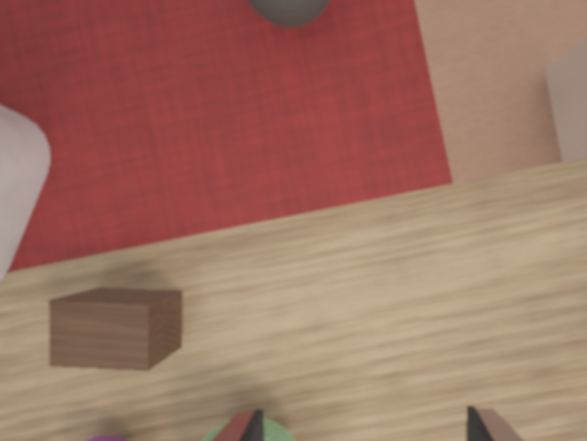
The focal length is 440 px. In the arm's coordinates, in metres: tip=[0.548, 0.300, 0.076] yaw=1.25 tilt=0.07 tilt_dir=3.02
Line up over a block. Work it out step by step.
Block: at (114, 328)
Spot straight below the gripper: (366, 309)
Gap right in the picture ≈ -0.134 m
Gap up in the picture ≈ 0.001 m
Picture right, in the arm's axes = (cos(yaw), sin(yaw)) = (cos(1.25), sin(1.25)) = (0.315, 0.949)
Picture up, in the arm's axes = (-sin(yaw), cos(yaw)) = (-0.949, 0.315)
Move = gap right · picture right + gap up · picture up = -0.134 · (0.315, 0.949) + 0.001 · (-0.949, 0.315) = (-0.043, -0.127) m
New position = tip + move = (0.548, 0.300) + (-0.043, -0.127) = (0.505, 0.173) m
Distance to move = √((-0.043)² + (-0.127)²) = 0.134 m
Lined up to begin with (within 0.02 m)? 0.134 ≥ 0.02, so no
